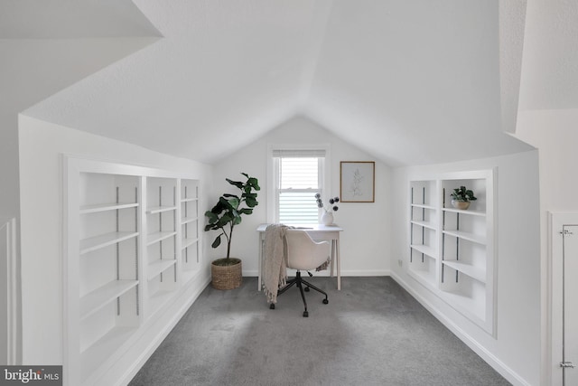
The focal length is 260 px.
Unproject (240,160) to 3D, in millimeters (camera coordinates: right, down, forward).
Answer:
(-752, -506, 3975)

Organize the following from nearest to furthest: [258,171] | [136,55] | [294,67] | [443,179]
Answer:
[136,55] < [294,67] < [443,179] < [258,171]

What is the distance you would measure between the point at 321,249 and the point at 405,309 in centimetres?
115

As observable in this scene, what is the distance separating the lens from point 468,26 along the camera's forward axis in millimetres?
1221

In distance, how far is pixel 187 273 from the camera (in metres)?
3.06

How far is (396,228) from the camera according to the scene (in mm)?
3828

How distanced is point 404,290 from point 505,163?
7.22 ft

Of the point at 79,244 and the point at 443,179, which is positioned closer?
the point at 79,244

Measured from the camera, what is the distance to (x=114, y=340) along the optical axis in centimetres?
178

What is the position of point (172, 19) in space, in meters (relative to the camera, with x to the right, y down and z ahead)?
(-0.47, -0.69, 1.02)

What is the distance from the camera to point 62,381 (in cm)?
125

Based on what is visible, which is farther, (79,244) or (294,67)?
(294,67)

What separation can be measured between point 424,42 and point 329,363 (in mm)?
2288

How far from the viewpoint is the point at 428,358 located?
206 centimetres

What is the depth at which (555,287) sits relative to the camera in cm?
158

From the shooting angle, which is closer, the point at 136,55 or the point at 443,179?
the point at 136,55

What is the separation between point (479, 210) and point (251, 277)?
302 centimetres

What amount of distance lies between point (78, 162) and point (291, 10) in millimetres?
1382

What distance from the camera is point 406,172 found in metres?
3.43

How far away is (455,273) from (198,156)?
3.15m

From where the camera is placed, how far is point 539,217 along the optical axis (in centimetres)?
158

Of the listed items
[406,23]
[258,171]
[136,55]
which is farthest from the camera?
[258,171]

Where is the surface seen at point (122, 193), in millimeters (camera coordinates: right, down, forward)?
(-1318, 7, 2021)
